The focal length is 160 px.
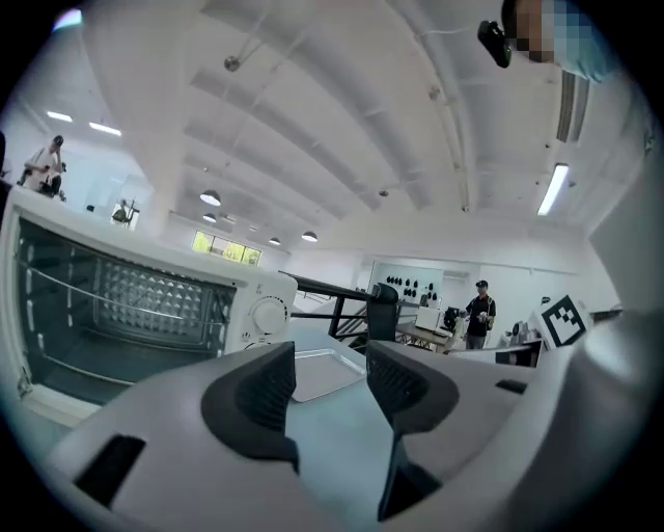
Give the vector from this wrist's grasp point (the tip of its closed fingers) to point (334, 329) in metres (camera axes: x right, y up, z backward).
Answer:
(0.027, -0.455, -1.105)

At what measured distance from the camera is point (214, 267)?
0.146 m

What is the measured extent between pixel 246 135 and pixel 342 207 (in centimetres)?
325.6

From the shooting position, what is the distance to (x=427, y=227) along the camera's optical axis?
12.225 ft

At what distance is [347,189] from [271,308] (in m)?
4.376

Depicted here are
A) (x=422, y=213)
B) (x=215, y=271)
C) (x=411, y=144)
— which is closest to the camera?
(x=215, y=271)

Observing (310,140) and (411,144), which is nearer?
(411,144)

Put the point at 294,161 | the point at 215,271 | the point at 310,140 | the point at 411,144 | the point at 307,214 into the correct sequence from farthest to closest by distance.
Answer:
the point at 307,214 > the point at 294,161 > the point at 310,140 > the point at 411,144 > the point at 215,271

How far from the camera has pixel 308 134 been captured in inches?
100.71

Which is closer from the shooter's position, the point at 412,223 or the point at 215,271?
the point at 215,271

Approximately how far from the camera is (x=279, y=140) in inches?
105.80

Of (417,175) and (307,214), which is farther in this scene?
(307,214)

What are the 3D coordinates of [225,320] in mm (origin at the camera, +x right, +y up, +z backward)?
(-132, -68, -172)

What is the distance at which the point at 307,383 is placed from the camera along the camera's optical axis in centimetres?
36.3

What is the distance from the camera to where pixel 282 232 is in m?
6.026

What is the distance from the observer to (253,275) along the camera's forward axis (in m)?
0.178

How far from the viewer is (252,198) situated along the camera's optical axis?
4.443 meters

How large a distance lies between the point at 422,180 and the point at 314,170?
8.300 feet

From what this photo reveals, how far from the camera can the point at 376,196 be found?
4.013m

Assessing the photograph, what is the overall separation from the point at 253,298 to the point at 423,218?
471.2 cm

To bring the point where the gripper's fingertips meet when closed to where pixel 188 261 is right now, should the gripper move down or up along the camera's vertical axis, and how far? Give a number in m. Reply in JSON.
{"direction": "up", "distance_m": 0.059}

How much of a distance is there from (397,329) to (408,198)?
3510mm

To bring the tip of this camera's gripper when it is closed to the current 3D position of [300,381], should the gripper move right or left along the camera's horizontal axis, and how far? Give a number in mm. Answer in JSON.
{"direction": "left", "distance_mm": 88}

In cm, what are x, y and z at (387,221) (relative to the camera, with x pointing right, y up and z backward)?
(171.3, 134.8, -444.6)

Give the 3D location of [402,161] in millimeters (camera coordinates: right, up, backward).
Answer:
(1456, 2137, -2675)

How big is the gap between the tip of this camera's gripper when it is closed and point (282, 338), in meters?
0.138

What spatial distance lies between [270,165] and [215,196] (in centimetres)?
152.6
